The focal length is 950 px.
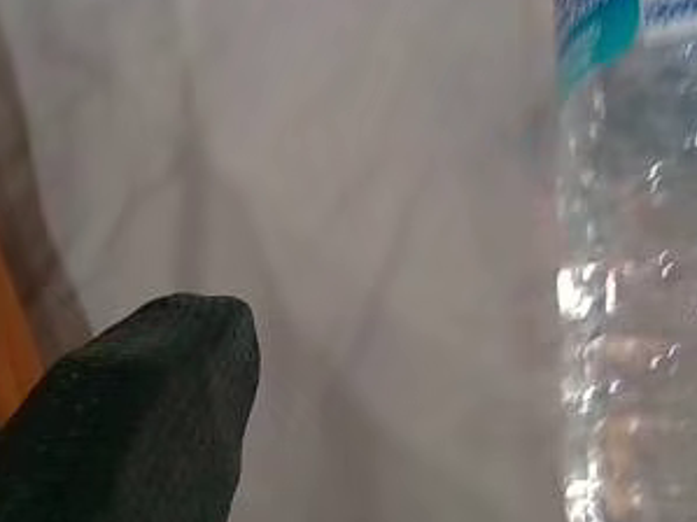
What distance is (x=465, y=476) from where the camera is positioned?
0.665ft

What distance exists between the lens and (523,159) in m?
0.22

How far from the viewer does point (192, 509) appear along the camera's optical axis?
8.3cm

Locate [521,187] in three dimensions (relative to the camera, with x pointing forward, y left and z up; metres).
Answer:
(0.216, -0.040, 0.017)

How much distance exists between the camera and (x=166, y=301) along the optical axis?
102 millimetres

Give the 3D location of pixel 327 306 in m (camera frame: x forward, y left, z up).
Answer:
(0.228, 0.004, -0.011)

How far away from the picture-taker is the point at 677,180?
0.19 m

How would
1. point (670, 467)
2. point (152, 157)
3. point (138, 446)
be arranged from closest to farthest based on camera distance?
1. point (138, 446)
2. point (670, 467)
3. point (152, 157)

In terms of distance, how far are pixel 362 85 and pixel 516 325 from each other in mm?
77

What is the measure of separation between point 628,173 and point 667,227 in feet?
0.05

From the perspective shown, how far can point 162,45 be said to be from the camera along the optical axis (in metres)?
0.27

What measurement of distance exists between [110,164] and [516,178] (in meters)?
0.11

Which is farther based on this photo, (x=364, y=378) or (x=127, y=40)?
(x=127, y=40)

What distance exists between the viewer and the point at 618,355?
0.20 meters

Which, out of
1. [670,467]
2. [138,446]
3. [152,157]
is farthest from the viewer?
[152,157]

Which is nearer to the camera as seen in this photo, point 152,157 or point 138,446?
point 138,446

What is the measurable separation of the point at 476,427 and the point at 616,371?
33 millimetres

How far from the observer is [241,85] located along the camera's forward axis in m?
0.26

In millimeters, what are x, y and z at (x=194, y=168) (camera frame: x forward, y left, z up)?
(254, 39, 24)

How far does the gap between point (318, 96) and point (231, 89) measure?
1.00 inches

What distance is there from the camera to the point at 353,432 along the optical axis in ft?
0.71

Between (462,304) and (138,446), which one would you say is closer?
(138,446)

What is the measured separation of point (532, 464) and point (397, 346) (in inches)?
1.65
